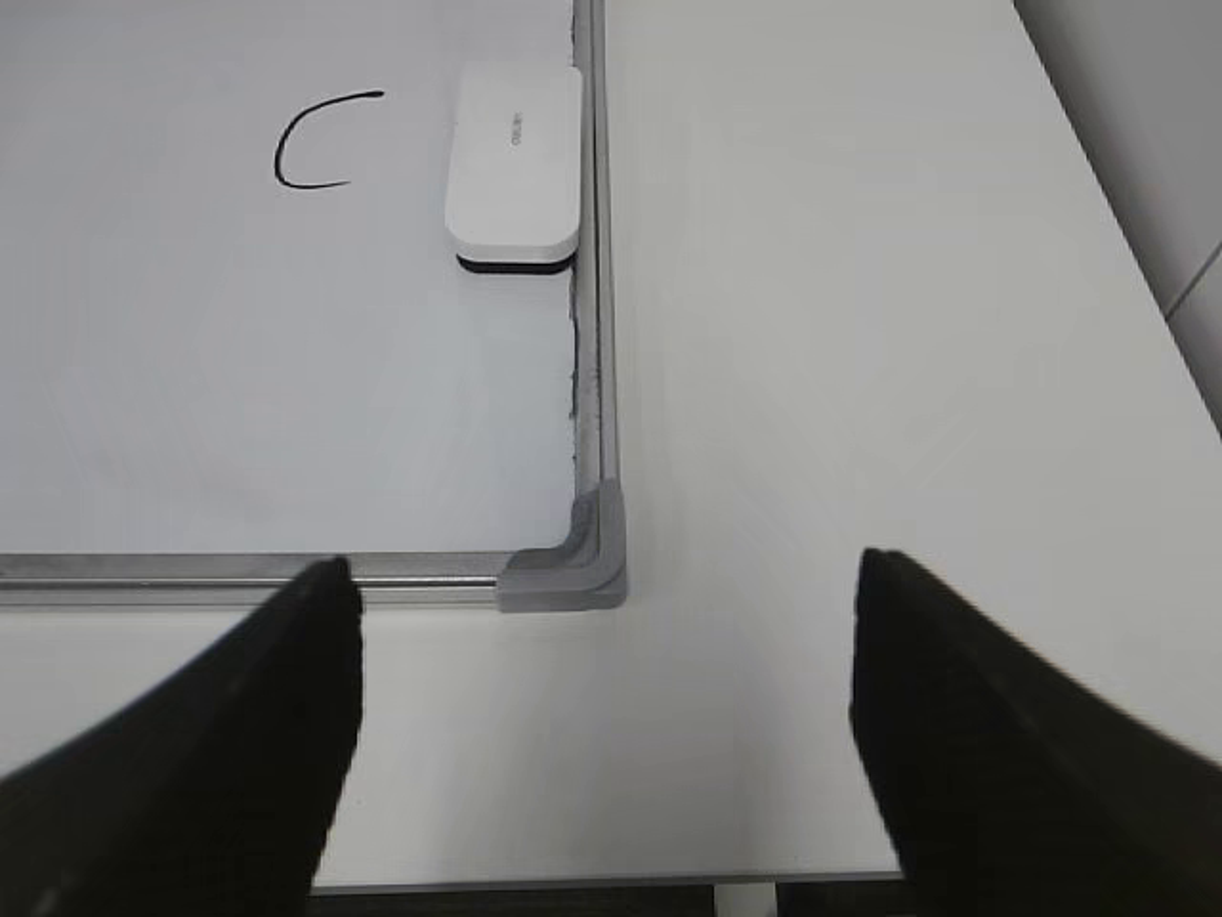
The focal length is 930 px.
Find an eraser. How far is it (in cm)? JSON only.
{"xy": [514, 161], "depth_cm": 44.4}
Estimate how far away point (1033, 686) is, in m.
0.09
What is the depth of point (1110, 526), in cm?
37.3
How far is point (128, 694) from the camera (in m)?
0.32
